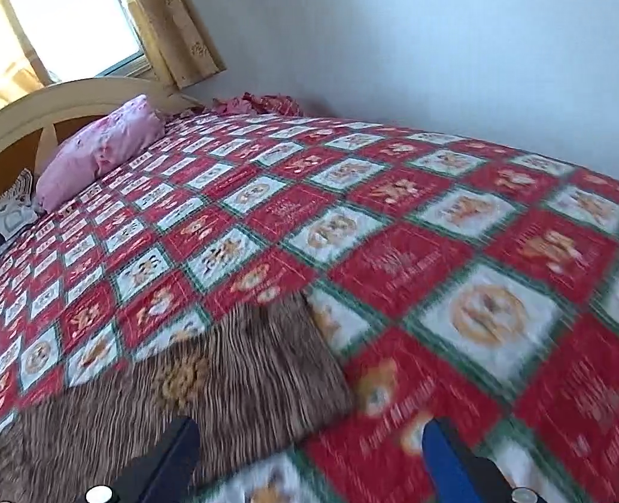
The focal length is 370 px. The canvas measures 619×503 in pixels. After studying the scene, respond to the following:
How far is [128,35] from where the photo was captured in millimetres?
1443

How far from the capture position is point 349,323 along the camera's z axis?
0.818 feet

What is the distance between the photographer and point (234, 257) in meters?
0.396

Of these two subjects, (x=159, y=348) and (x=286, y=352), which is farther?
(x=159, y=348)

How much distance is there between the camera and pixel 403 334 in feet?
0.737

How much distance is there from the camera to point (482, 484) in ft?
0.214

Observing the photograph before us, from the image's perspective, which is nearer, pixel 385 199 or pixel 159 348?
pixel 159 348

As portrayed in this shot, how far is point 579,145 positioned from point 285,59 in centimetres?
156.6

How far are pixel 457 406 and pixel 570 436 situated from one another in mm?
67

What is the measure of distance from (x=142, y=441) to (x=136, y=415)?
0.090ft

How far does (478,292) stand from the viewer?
0.758ft

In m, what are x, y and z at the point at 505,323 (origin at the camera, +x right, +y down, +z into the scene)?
(0.121, 0.040, 0.201)

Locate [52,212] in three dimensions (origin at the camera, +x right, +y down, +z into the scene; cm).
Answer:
(-91.1, -18.7, 108.6)

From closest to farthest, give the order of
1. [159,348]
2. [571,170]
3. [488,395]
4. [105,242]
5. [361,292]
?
[488,395] → [361,292] → [159,348] → [571,170] → [105,242]

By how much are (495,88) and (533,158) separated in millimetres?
828

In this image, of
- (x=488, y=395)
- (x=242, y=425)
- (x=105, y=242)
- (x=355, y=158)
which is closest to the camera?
(x=488, y=395)

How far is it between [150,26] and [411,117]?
123.2cm

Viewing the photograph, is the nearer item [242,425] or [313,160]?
[242,425]

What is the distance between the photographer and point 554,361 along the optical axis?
17.0cm

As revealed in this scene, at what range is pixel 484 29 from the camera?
3.043ft

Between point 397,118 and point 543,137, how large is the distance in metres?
0.697

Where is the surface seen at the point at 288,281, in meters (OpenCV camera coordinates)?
(-0.019, 0.026, 0.325)

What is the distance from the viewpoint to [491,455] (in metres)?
0.142
